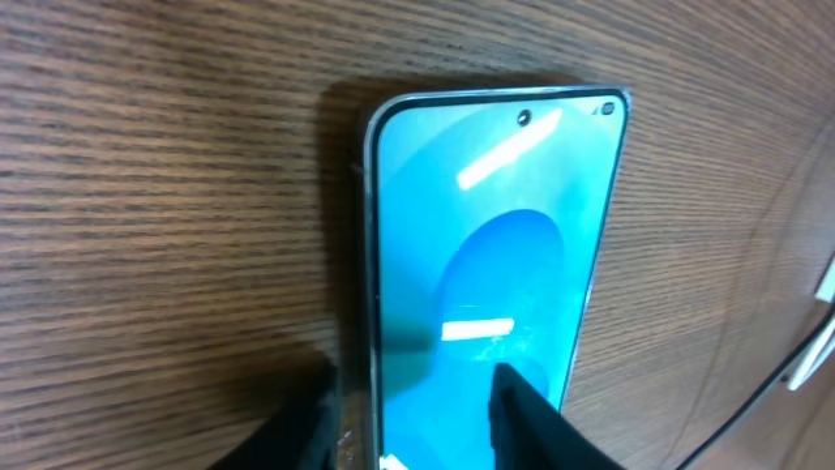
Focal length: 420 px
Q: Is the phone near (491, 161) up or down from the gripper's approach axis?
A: up
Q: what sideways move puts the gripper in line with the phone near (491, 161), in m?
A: 0.015 right
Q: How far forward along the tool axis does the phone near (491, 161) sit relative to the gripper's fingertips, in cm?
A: 1.2
